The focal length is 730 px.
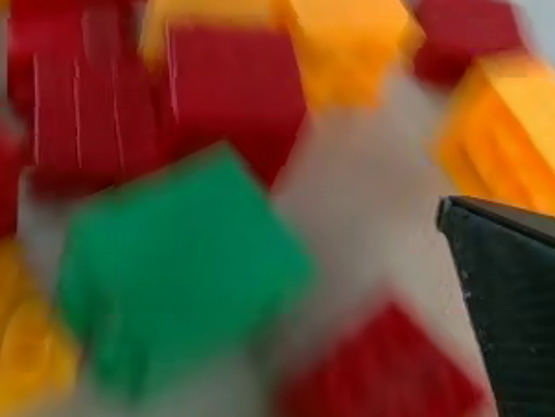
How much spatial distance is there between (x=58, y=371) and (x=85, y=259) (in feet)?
0.072

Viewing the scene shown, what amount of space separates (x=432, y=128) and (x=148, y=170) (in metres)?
0.091

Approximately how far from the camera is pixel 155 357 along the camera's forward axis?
0.130m

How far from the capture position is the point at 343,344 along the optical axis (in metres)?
0.155

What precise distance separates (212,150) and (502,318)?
8.3cm

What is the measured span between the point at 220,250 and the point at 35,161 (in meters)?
0.047

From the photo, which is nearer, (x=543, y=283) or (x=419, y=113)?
(x=543, y=283)

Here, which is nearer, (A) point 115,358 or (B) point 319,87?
(A) point 115,358

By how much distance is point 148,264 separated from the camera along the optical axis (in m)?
0.133

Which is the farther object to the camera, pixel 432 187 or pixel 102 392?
pixel 432 187

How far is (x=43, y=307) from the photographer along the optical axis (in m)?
0.141

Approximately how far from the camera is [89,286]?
0.439ft

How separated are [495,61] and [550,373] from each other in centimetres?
14.3

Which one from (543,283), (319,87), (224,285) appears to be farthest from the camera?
(319,87)

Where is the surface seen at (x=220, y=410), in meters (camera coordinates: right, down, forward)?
(-0.012, 0.042, 0.154)

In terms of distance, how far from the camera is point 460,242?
106mm

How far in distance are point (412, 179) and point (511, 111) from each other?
32 millimetres

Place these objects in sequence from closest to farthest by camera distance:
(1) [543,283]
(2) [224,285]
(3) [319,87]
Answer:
(1) [543,283], (2) [224,285], (3) [319,87]

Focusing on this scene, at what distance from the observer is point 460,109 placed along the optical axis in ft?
0.653

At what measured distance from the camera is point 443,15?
0.217m

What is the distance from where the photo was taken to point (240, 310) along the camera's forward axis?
0.135m

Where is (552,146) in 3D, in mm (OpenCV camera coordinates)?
(64, -15, 181)

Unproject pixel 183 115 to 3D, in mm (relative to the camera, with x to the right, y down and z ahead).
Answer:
(-20, -20, 152)
